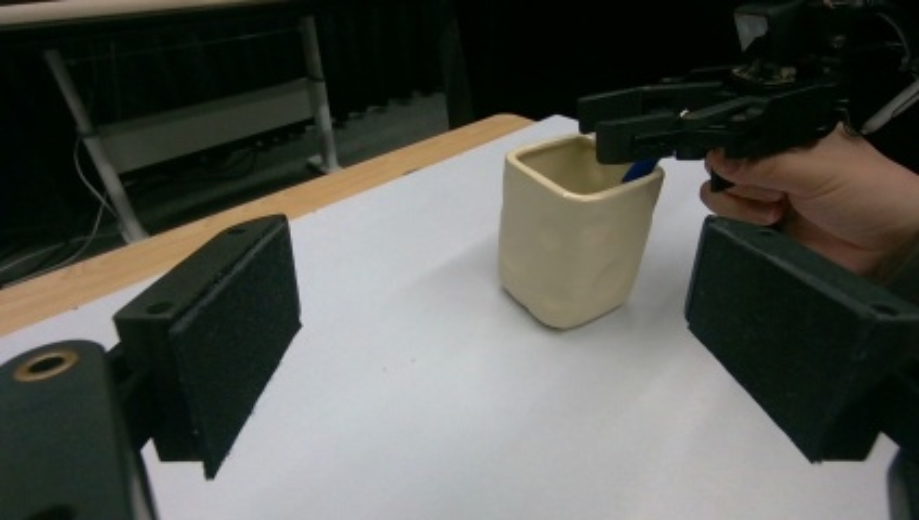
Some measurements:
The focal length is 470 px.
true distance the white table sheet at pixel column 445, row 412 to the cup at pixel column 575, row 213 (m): 0.138
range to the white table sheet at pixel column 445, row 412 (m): 0.277
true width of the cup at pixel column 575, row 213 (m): 0.096
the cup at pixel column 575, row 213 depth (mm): 268
